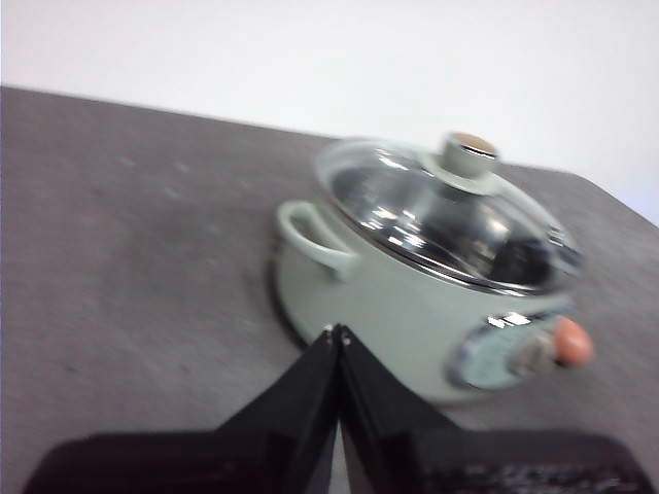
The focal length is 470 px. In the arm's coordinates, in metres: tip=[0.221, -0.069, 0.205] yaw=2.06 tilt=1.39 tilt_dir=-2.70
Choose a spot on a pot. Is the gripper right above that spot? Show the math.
Pot: at (406, 265)
Where the gripper would land: below the picture
Offset right in the picture ≈ 0.066 m
Offset up in the picture ≈ 0.158 m
Picture right, in the arm's axes = (cos(yaw), sin(yaw)) = (cos(2.06), sin(2.06)) = (-0.470, 0.883)
Picture up, in the arm's axes = (-sin(yaw), cos(yaw)) = (-0.883, -0.470)
Move = offset right × picture right + offset up × picture up = 0.066 × (-0.470, 0.883) + 0.158 × (-0.883, -0.470) = (-0.171, -0.016) m
New position = tip + move = (0.221, -0.069) + (-0.171, -0.016) = (0.050, -0.085) m
Distance to move = √((-0.171)² + (-0.016)²) = 0.172 m
Lined up (within 0.02 m)? 0.172 ≥ 0.02, so no
